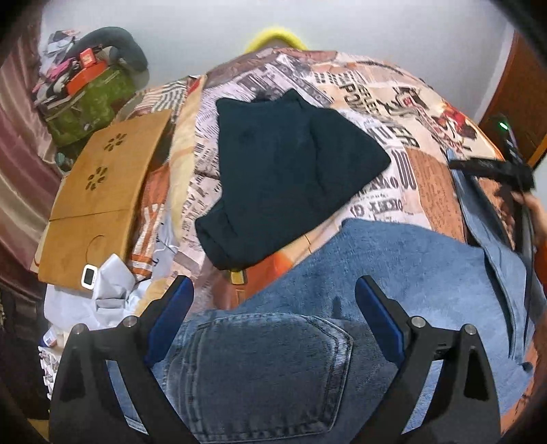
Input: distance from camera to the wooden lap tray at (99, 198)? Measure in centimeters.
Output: Approximately 34.0 cm
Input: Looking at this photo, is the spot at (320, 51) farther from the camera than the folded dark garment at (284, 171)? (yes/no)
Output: Yes
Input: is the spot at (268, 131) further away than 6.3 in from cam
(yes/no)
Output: Yes
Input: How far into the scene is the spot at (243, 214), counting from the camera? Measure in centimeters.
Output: Approximately 25.4 cm
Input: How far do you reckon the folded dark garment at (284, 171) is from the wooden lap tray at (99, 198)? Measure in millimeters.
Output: Approximately 400 mm
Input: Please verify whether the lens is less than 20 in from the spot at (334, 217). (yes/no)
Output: Yes
